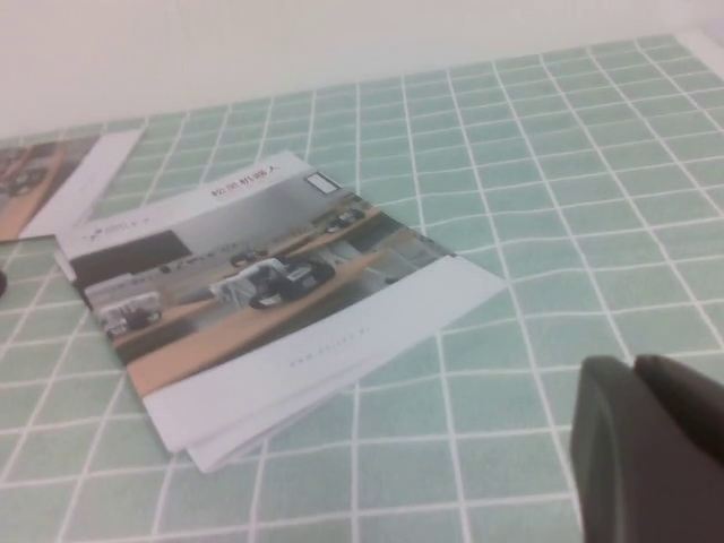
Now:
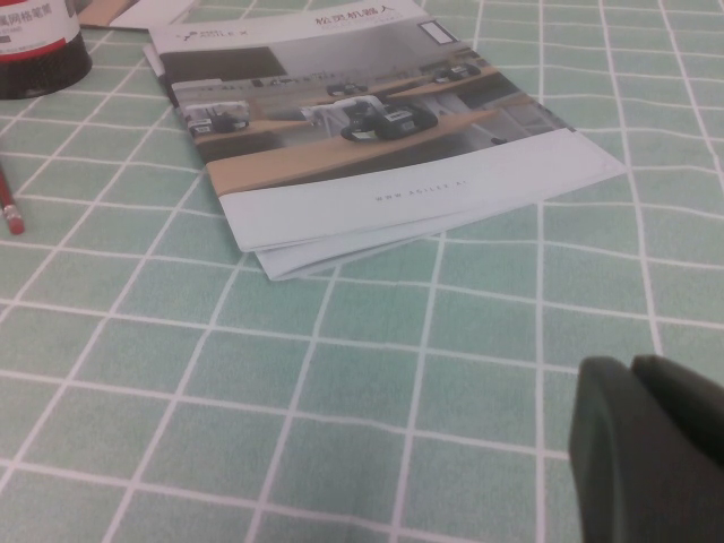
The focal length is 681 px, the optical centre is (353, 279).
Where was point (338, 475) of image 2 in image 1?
out of view
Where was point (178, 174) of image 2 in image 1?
[102, 379]
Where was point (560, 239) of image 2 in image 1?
[460, 367]
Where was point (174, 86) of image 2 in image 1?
[87, 291]
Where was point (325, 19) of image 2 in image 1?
[220, 190]
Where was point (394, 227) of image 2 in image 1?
[311, 390]
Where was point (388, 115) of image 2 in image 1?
[290, 275]
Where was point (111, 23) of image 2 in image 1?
[20, 234]
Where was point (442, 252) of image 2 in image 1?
[358, 405]
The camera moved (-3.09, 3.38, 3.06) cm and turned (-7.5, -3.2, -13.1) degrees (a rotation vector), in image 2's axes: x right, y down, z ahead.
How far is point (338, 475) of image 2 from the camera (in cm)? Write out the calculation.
In image 1: out of view, so can't triangulate
Depth ≈ 24.9 cm
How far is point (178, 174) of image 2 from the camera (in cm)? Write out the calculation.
In image 1: (102, 379)
Lens distortion: small
With the camera's turn undone = (102, 379) rotated by (7.5, 3.2, 13.1) degrees = (140, 235)
Shift in y = 235 - 174 = 61 px
Pixels from centre = 235 - 279 = -44 px
Depth = (focal length · move down - pixels from centre · move ahead) / shift = (681 · 3.38 - (-44) · 3.06) / 61 = (2301.78 - (-134.64)) / 61 = 2436.42 / 61 = 39.9 cm
